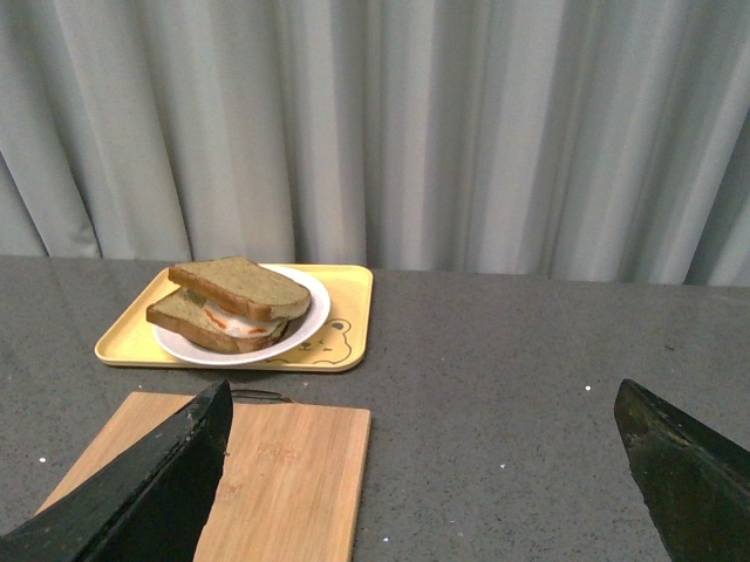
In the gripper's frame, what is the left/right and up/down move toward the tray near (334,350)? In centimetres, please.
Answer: 5.7 to the left, then 26.7 down
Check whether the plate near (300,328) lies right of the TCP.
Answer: no
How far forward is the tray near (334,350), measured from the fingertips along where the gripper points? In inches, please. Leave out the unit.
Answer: 14.1
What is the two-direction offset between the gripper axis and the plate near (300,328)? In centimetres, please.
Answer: 9.5 to the left, then 24.0 down
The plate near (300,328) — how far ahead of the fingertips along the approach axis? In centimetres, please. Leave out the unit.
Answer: 36.3
